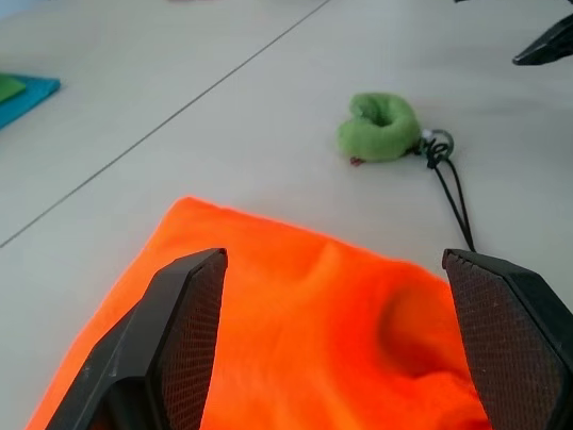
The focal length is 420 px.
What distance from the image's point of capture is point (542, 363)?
63mm

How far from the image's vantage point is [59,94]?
0.397 m

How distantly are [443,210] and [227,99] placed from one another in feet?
0.668

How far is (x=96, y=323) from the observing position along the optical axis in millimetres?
178

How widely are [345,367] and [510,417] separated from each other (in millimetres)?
72

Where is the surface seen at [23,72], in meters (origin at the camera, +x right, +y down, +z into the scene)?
(-0.267, -0.145, 0.439)

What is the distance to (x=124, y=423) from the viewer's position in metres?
0.060

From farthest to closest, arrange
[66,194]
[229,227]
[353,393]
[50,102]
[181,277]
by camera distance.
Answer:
[50,102] > [66,194] > [229,227] > [353,393] > [181,277]

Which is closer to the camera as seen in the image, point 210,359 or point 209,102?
point 210,359

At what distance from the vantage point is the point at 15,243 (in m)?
0.251

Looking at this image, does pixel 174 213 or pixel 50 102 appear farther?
pixel 50 102

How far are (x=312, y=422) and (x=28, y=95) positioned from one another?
394 mm

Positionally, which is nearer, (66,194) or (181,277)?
(181,277)

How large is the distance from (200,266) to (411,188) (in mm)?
189

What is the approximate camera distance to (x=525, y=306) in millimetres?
69

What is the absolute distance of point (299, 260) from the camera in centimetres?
18.3

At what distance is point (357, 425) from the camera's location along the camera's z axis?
0.127 m

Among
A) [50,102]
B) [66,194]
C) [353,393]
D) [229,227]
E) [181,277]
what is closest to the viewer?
[181,277]

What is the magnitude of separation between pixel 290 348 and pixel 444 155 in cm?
17.6

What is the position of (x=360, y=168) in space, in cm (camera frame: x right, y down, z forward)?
(4.7, -2.9, 26.8)

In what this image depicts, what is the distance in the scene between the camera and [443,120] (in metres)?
0.298

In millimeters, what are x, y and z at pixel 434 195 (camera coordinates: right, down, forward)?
(86, -12, 245)
